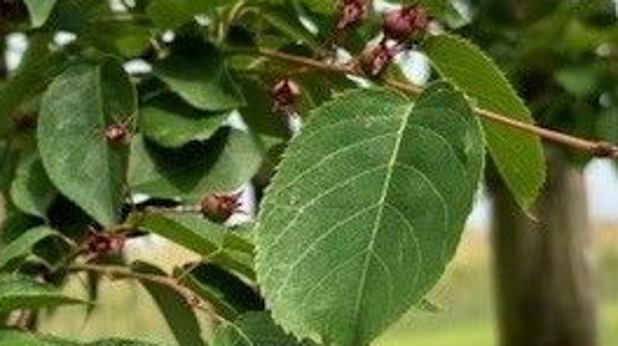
The distance separating the green leaf @ [366, 216] and pixel [410, 274] is roughly 1.8 cm.
From where the picture was taken, the green leaf @ [366, 216] is about 48.0 cm away.
Taking depth into account, pixel [417, 251] and pixel [361, 284] are 1.5 cm apart.
Seen from the camera, pixel [326, 220] lies at a depth of 48.1 cm.
Relative to the camera, pixel [410, 274] sits at a depth of 47.2 cm.
